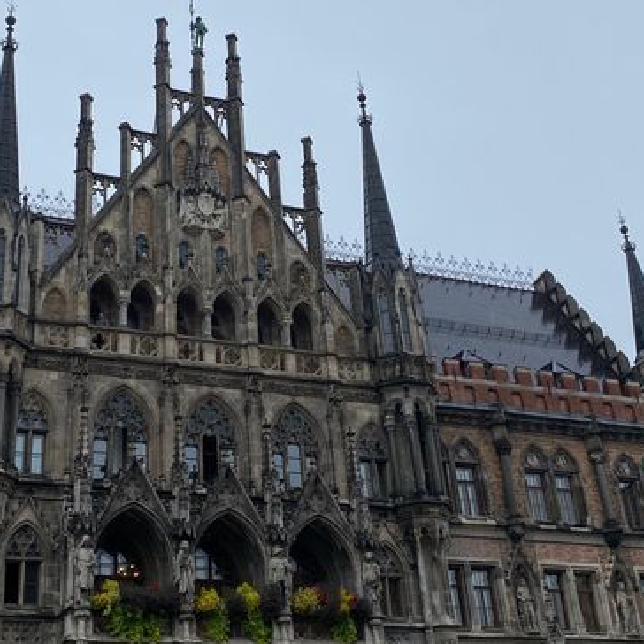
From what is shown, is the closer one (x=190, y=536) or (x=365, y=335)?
(x=190, y=536)

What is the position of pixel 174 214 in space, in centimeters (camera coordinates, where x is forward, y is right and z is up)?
(3783, -491, 356)

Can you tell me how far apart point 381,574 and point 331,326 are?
8.36m

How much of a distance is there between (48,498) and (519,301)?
26.2m

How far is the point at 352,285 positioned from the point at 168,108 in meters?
9.07

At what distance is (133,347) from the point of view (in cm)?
3545

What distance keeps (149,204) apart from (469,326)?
16154 mm

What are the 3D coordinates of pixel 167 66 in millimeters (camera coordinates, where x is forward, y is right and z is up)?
(40591, -5560, 9197)

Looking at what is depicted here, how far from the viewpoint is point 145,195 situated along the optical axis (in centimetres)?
3819

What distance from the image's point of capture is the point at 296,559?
117 feet

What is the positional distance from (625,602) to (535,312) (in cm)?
1449

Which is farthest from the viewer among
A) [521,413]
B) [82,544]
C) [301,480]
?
[521,413]

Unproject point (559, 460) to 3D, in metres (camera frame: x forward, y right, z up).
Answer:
(42.77, 8.62, -5.02)

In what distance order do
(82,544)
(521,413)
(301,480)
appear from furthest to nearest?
1. (521,413)
2. (301,480)
3. (82,544)

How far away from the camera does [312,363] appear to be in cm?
3815

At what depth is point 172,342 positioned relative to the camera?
3574 cm

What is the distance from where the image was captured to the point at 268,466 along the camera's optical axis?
35.1 m

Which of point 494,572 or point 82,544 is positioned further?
point 494,572

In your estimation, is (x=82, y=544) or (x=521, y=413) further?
(x=521, y=413)

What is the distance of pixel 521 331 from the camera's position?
49.4 metres

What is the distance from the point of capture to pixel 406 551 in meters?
36.6

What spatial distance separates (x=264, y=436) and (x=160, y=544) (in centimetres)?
520

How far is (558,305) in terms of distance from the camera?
169 ft
